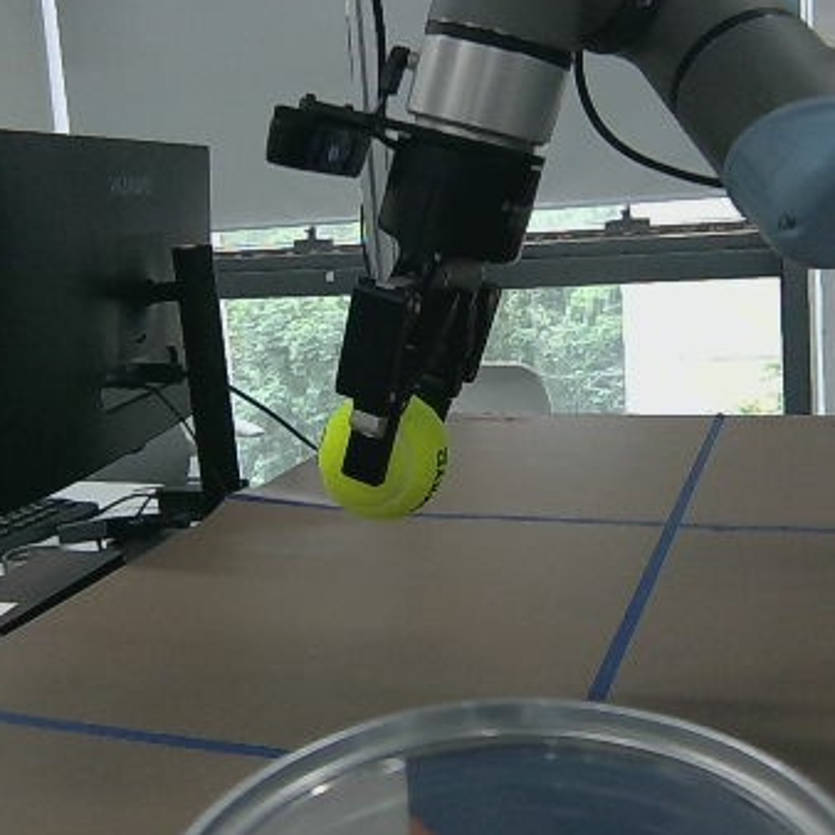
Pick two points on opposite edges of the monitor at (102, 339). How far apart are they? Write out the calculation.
Actual span ≈ 31.6 cm
Endpoints: (93, 136), (109, 466)
Span in pixels = √((109 − 93)² + (466 − 136)²) = 330 px
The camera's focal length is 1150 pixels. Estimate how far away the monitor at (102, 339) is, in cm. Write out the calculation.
Depth = focal length × actual span ÷ span in pixels = 1150 × 31.6 ÷ 330 = 110.1 cm
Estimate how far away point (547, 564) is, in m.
0.830
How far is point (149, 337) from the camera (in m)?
1.194
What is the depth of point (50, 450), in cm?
99.8
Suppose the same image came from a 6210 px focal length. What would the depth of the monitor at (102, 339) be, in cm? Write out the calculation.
Depth = focal length × actual span ÷ span in pixels = 6210 × 31.6 ÷ 330 = 594.7 cm
